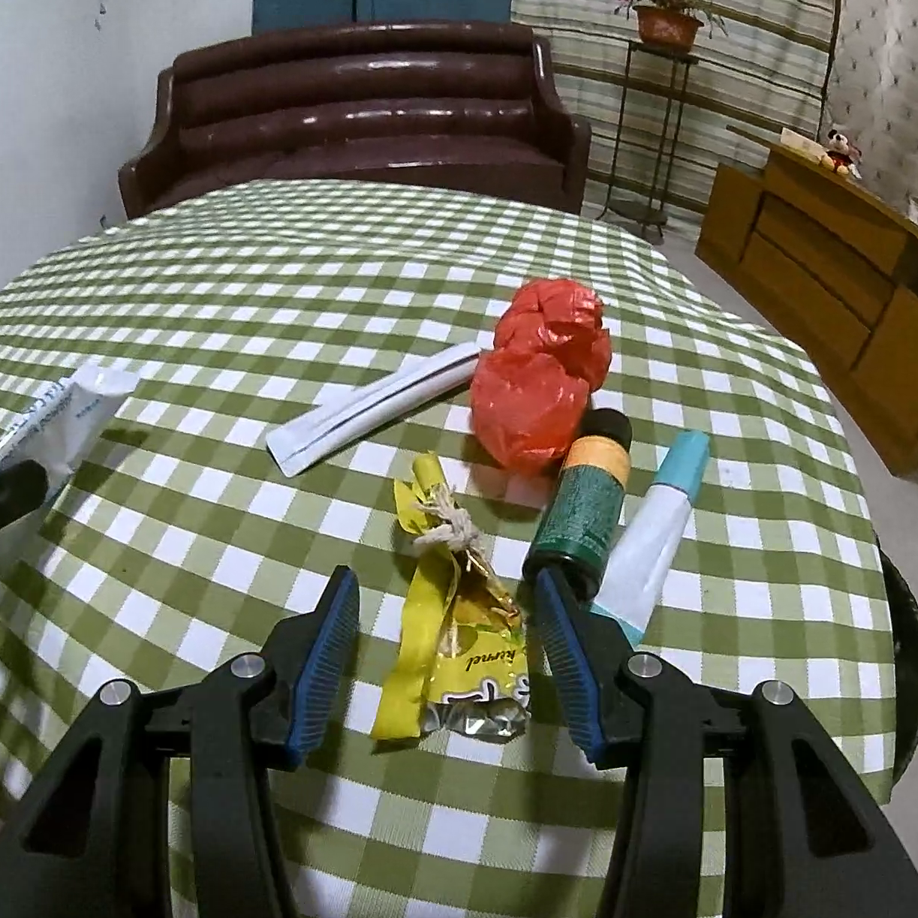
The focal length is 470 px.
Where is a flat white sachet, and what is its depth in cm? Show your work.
Position in the image: (372, 414)
Edge pixels: (373, 381), (395, 423)
Span in pixels = sqrt((395 - 373)**2 + (423 - 381)**2) = 47 px
Actual span ~ 1.9 cm
Distance from the camera = focal length * actual span / span in pixels = 470 * 1.9 / 47 = 19.0 cm
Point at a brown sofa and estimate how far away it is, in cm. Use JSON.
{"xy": [358, 106], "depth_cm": 155.8}
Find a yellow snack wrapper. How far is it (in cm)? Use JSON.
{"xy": [448, 640], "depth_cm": 11.4}
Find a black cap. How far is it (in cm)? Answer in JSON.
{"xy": [609, 425], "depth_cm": 15.4}
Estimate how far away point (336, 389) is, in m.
0.193
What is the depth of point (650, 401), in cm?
19.1
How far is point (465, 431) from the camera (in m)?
0.178
